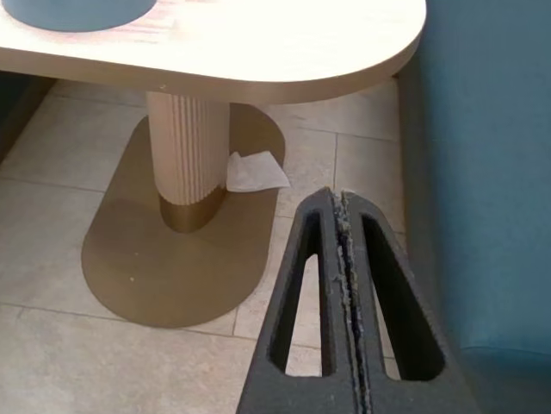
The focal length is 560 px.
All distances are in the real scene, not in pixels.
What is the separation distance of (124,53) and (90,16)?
4.2 centimetres

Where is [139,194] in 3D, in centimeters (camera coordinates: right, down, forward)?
(-31.8, -2.7, 128.7)

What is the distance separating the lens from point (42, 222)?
121.0cm

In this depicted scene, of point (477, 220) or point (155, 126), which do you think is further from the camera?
point (155, 126)

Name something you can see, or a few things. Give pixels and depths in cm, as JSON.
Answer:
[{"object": "tissue", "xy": [256, 172], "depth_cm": 135.0}]

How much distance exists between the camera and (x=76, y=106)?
149.6 cm

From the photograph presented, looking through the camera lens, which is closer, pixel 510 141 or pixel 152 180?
pixel 510 141

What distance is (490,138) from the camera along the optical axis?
81.7 centimetres

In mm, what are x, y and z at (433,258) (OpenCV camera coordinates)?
(212, 70, 750)

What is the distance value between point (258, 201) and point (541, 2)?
2.360ft

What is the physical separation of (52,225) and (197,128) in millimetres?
413

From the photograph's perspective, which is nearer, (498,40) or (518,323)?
(518,323)

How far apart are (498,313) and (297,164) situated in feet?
2.788

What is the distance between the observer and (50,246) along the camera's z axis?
1167 mm

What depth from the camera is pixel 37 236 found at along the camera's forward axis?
117.9 cm

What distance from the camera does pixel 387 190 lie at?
137.0cm

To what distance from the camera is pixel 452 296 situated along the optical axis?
0.667 meters

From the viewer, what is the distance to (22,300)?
106.9cm
